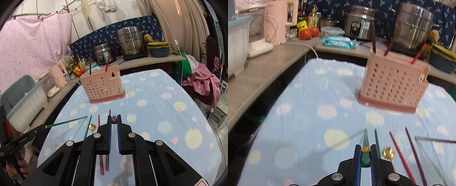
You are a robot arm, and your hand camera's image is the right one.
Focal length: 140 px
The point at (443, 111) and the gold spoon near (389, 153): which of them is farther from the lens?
point at (443, 111)
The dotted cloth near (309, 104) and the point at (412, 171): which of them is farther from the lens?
dotted cloth near (309, 104)
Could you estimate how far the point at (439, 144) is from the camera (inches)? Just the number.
11.7
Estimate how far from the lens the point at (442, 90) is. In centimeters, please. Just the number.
60.7
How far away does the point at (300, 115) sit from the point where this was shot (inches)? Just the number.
13.2
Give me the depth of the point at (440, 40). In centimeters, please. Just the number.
101.6
